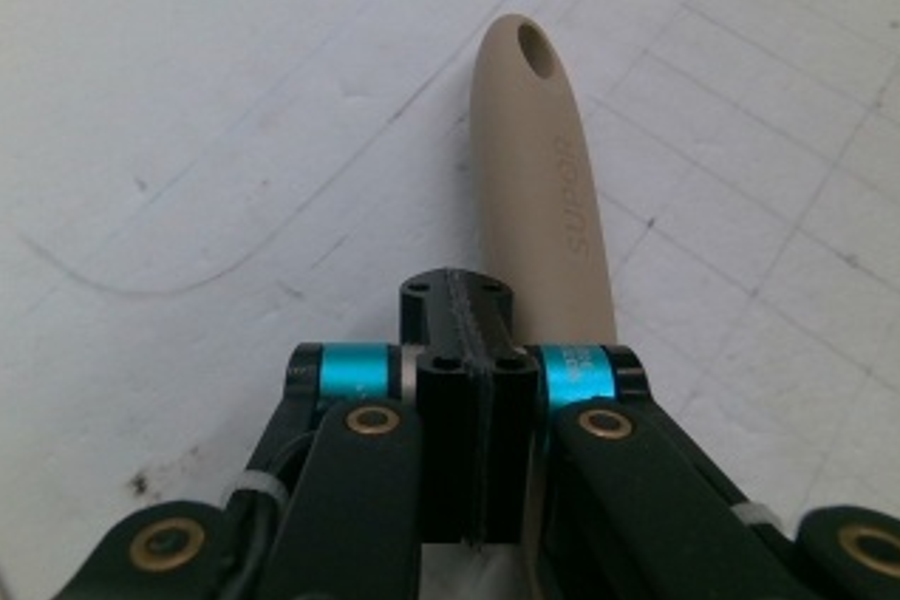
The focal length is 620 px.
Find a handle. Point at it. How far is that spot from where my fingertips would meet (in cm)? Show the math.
Where the fingertips would meet: at (443, 334), depth ≈ 11.4 cm
Handle: at (541, 233), depth ≈ 9.2 cm
Ahead = object depth - fingertip depth = 9.2 - 11.4 = -2.2 cm
Right of the fingertips ≈ 1.3 cm
Down from the fingertips ≈ -1.7 cm
Distance = √(ahead² + right² + down²) = √((-2.2)² + 1.3² + (-1.7)²) = 3.1 cm
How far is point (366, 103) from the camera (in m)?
0.133
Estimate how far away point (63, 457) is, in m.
0.105
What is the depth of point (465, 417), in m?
0.072
